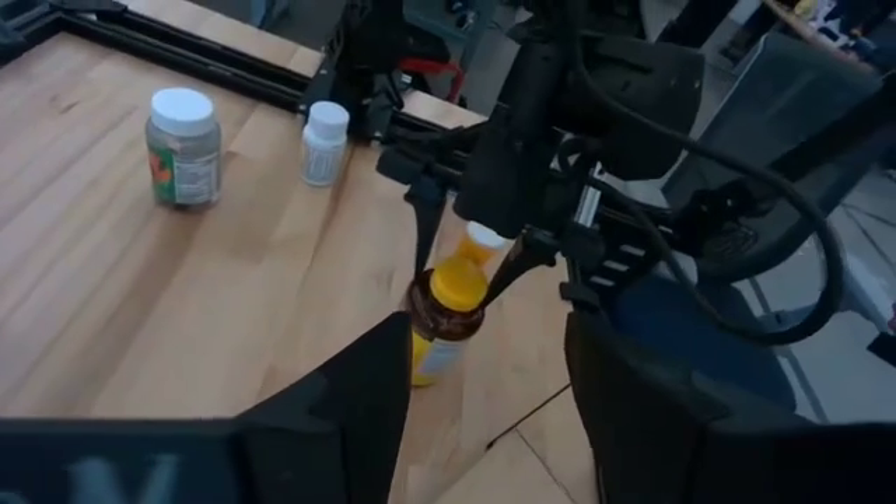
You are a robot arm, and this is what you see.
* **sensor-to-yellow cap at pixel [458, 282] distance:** 36.6 centimetres
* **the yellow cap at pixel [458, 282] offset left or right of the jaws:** 0.5 centimetres to the left
